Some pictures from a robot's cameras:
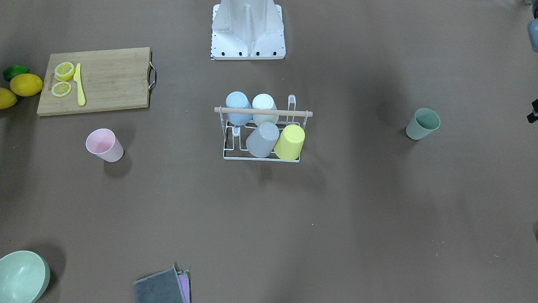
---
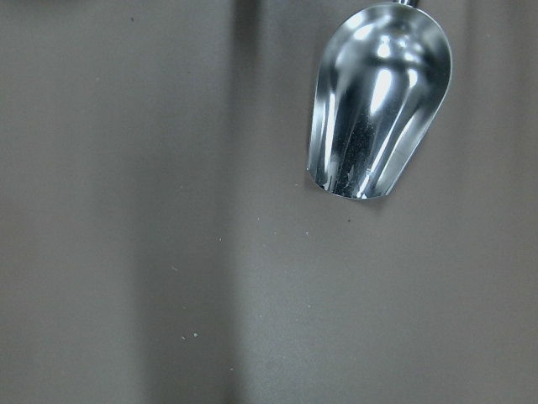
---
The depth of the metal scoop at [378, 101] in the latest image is 0.31m.
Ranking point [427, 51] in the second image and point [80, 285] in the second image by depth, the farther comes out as point [80, 285] in the second image.
